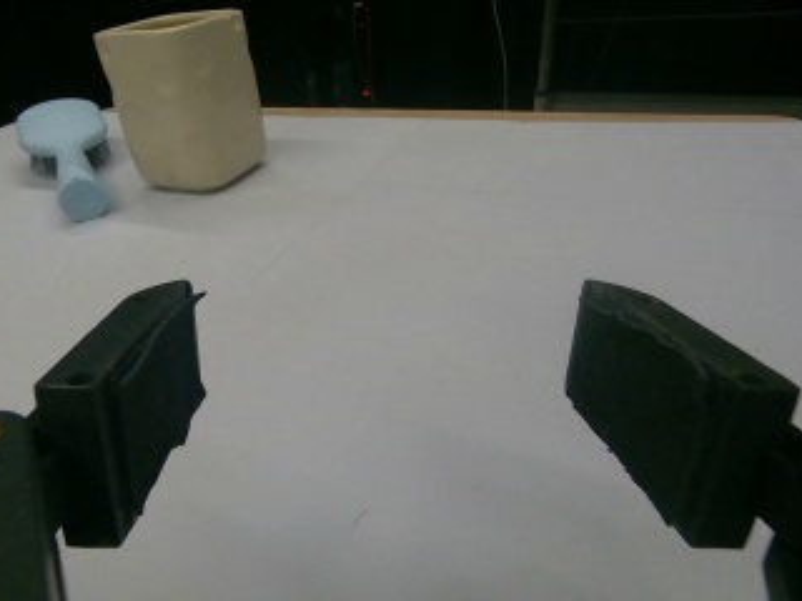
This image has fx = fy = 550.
Question: Does the cup fall inside the left half of the frame?
Answer: yes

Question: If the camera swivels sideways, in which direction, left or right, does the cup get centred before it is lost?
Answer: left

